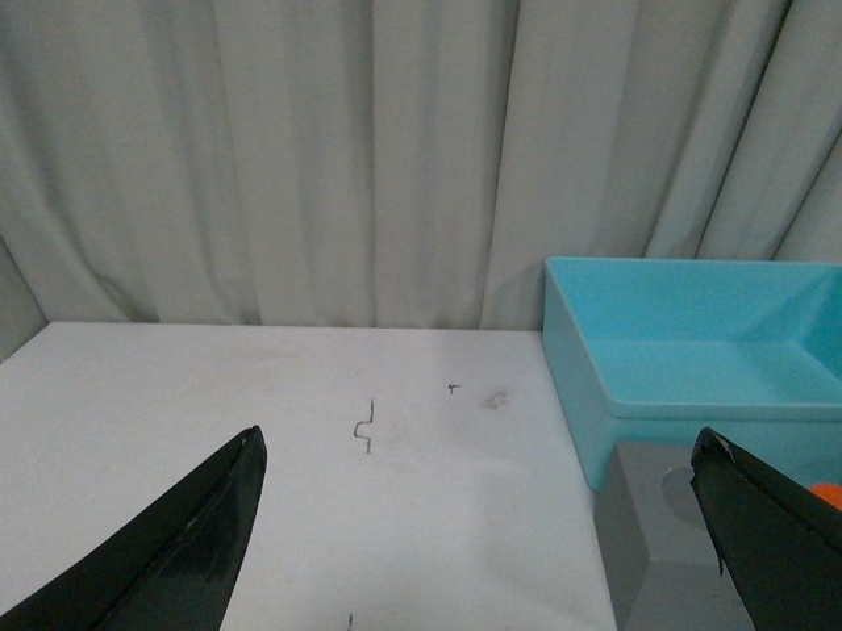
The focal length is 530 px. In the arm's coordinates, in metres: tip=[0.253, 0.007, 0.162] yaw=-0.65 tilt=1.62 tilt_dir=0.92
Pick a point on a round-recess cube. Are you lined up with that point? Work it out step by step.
Round-recess cube: at (651, 552)
Spot straight below the gripper: below the image
Gap right in the image ≈ 0.120 m
Gap up in the image ≈ 0.109 m
Image right, in the arm's axes = (cos(yaw), sin(yaw)) = (cos(-0.65), sin(-0.65)) = (0.796, -0.605)
Image up, in the arm's axes = (-sin(yaw), cos(yaw)) = (0.605, 0.796)
Move = gap right × image right + gap up × image up = 0.120 × (0.796, -0.605) + 0.109 × (0.605, 0.796) = (0.161, 0.014) m
Goal = tip + move = (0.253, 0.007) + (0.161, 0.014) = (0.414, 0.021) m
Length of the move = √(0.161² + 0.014²) = 0.162 m
Lined up (within 0.02 m)? 0.162 ≥ 0.02, so no
